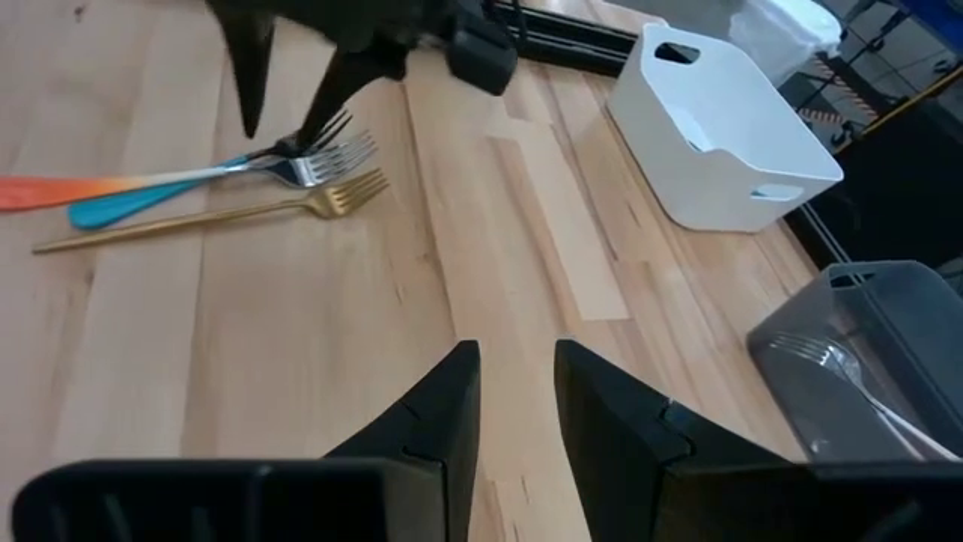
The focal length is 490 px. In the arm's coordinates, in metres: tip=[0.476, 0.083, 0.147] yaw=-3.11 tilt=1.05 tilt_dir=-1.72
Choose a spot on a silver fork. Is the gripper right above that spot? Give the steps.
Silver fork: pixel (820, 351)
Going straight down, the gripper lands at: (395, 510)
Gap right in the image ≈ 0.258 m
Gap up in the image ≈ 0.103 m
Image right, in the arm's axes = (cos(yaw), sin(yaw)) = (cos(-3.11), sin(-3.11)) = (-1.000, -0.032)
Image up, in the arm's axes = (-sin(yaw), cos(yaw)) = (0.032, -1.000)
Move = gap right × image right + gap up × image up = 0.258 × (-1.000, -0.032) + 0.103 × (0.032, -1.000) = (-0.255, -0.111) m
New position = tip + move = (0.476, 0.083) + (-0.255, -0.111) = (0.221, -0.028) m
Length of the move = √((-0.255)² + (-0.111)²) = 0.278 m
Lined up (within 0.02 m)? 0.278 ≥ 0.02, so no
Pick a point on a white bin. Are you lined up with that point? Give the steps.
White bin: pixel (738, 164)
Going straight down, the gripper lands at: (395, 510)
Gap right in the image ≈ 0.221 m
Gap up in the image ≈ 0.241 m
Image right, in the arm's axes = (cos(yaw), sin(yaw)) = (cos(-3.11), sin(-3.11)) = (-1.000, -0.032)
Image up, in the arm's axes = (-sin(yaw), cos(yaw)) = (0.032, -1.000)
Move = gap right × image right + gap up × image up = 0.221 × (-1.000, -0.032) + 0.241 × (0.032, -1.000) = (-0.213, -0.248) m
New position = tip + move = (0.476, 0.083) + (-0.213, -0.248) = (0.263, -0.165) m
Length of the move = √((-0.213)² + (-0.248)²) = 0.327 m
Lined up (within 0.02 m)? 0.327 ≥ 0.02, so no
